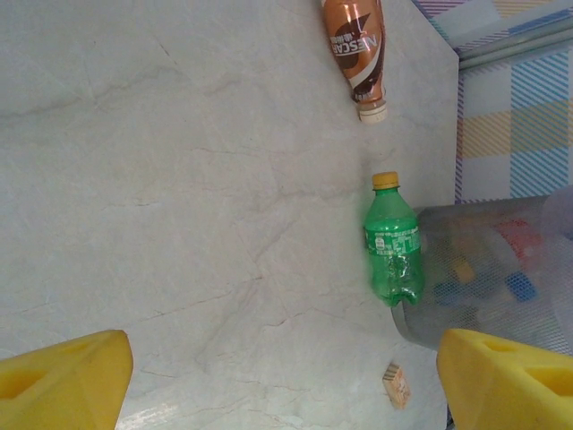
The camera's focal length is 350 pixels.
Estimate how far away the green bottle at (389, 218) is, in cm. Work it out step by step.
True size: about 15.7 cm
Endpoints: (383, 172), (400, 301)
Size in pixels = sqrt((400 - 383)^2 + (301 - 172)^2) = 130 px
Depth = focal length * true size / size in pixels = 350 * 15.7 / 130 = 42.3 cm
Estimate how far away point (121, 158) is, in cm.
23.5
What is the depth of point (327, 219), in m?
0.390
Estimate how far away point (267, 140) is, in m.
0.328
